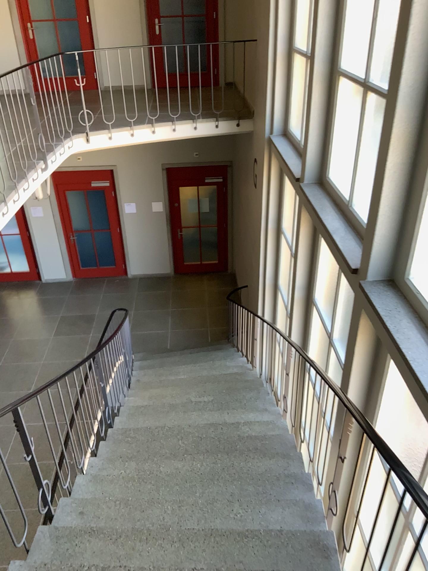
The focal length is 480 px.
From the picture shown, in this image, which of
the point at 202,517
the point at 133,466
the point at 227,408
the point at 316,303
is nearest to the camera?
the point at 202,517

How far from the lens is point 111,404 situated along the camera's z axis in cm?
465

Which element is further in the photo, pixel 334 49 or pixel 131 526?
pixel 334 49

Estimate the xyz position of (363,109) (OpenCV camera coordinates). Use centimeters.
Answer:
(100, -113, 316)

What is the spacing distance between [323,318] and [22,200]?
2.95 m

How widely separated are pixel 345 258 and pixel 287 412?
5.82 feet

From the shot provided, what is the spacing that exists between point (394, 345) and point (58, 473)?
2142mm

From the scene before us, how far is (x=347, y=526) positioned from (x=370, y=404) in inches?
31.5

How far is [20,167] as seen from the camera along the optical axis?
429 centimetres

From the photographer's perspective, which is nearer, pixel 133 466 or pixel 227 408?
pixel 133 466

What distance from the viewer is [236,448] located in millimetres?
3781

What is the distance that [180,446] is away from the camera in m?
3.85

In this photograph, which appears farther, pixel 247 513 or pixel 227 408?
pixel 227 408

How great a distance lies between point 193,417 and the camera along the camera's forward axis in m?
4.50

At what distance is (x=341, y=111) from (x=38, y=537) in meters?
3.45

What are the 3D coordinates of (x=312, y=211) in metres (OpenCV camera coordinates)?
(0.82, -0.56, 3.96)

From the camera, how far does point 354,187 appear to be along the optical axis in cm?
334

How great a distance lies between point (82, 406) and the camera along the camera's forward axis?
11.5 feet

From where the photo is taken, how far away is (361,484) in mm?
2184

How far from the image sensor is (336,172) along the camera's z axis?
147 inches

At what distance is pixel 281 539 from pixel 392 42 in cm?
265

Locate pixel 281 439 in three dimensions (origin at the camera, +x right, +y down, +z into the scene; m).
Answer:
(0.56, 1.33, 3.95)

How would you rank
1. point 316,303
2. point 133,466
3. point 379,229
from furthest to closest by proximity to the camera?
point 316,303 → point 133,466 → point 379,229
